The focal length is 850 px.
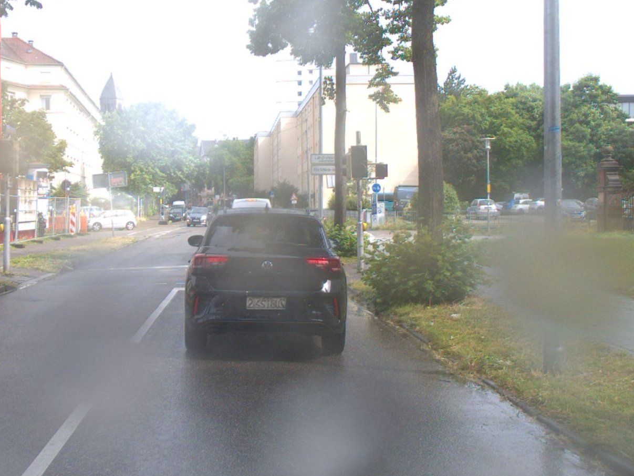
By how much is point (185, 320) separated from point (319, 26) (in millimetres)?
17399

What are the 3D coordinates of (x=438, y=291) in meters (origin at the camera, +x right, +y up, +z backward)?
(1.82, -0.76, -12.93)

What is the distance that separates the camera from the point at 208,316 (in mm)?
8606

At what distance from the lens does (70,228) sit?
1731 inches

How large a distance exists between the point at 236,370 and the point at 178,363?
1.94ft

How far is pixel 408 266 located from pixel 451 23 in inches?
557

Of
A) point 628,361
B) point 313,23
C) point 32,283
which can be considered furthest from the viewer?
point 313,23

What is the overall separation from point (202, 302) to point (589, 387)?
373 centimetres

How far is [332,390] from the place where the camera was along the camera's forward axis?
28.1ft

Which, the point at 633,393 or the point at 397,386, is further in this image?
the point at 397,386

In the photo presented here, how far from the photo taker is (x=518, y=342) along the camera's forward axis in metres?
9.58

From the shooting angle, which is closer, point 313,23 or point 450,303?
point 450,303

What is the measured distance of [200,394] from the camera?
334 inches

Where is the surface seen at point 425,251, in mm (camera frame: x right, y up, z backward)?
(1663, -198, -13183)

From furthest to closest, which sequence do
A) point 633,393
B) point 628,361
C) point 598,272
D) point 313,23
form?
point 313,23 → point 598,272 → point 628,361 → point 633,393

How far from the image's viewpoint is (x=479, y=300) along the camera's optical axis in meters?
12.9

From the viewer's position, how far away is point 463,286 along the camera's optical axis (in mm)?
12949

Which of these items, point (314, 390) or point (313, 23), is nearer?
point (314, 390)

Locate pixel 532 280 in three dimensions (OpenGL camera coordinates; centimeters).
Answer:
(407, -76, -1643)

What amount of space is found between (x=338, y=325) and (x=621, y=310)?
4917 millimetres

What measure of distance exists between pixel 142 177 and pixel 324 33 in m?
55.7

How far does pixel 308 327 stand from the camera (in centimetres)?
861

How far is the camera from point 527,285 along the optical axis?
15907 millimetres
